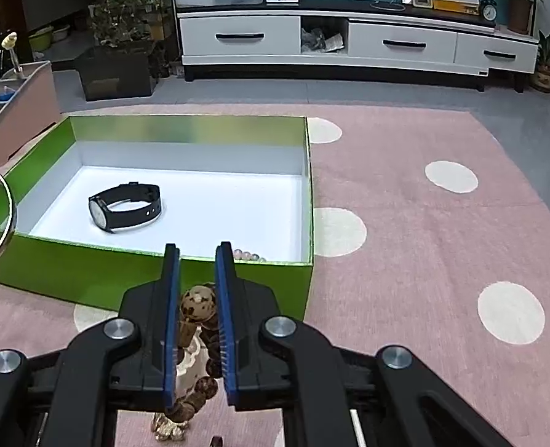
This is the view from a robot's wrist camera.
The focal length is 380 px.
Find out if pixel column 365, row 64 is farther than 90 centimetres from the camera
yes
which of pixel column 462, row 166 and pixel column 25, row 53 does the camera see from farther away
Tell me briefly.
Farther: pixel column 25, row 53
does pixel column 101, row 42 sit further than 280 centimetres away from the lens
no
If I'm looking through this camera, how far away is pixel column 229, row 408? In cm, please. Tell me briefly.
22.5 centimetres from the camera.
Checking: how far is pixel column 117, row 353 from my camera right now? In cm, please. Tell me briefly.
Somewhere near 7.0 centimetres.
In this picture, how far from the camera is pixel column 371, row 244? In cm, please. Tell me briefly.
Maybe 34.3 centimetres.
